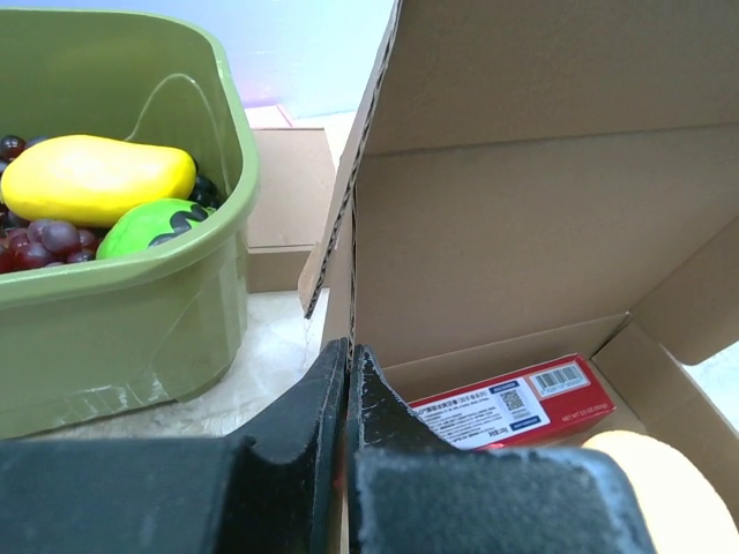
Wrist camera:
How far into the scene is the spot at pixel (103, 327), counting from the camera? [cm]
21.1
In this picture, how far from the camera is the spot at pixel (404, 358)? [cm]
26.5
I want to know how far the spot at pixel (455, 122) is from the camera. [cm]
13.9
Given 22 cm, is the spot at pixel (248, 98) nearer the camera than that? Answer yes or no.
no
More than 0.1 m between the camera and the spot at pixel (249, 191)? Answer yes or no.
yes
